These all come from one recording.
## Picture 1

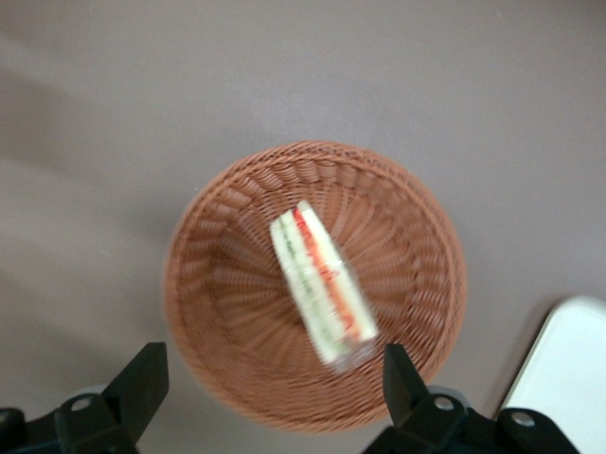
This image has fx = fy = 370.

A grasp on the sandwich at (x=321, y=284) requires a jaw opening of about 5.1 cm.
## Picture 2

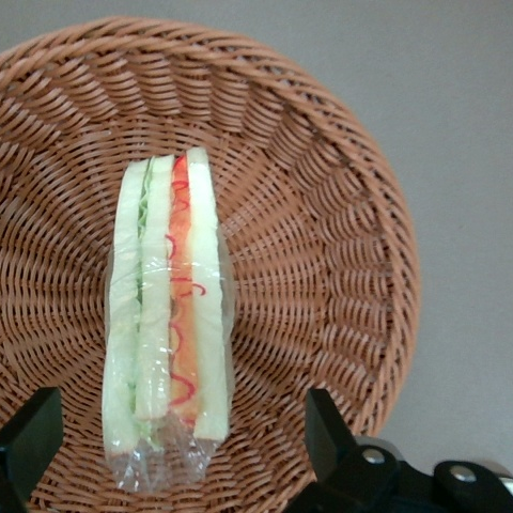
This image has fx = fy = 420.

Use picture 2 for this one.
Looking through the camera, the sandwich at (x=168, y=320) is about 16.9 cm away.
